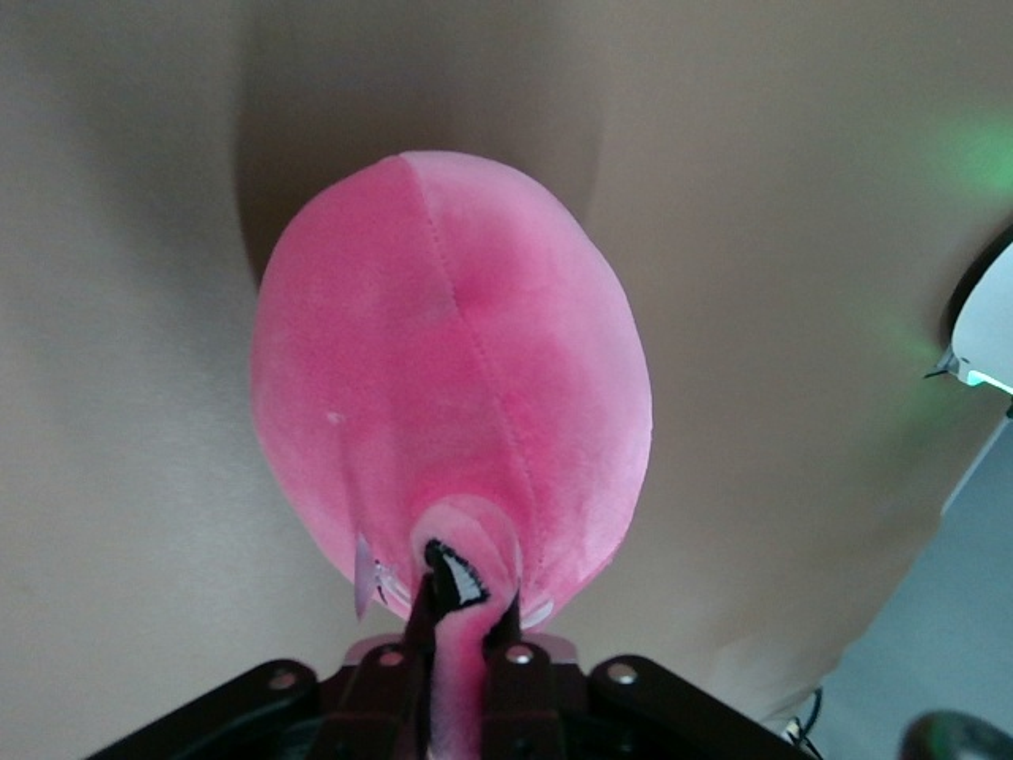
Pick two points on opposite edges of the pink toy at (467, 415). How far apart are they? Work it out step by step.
Actual size ≈ 13.4 cm
Edges: (334, 187), (572, 594)
Size in the image = √((572 − 334)² + (594 − 187)²) = 471 px
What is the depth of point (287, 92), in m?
0.220
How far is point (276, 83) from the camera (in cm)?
21.7
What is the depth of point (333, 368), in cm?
15.5
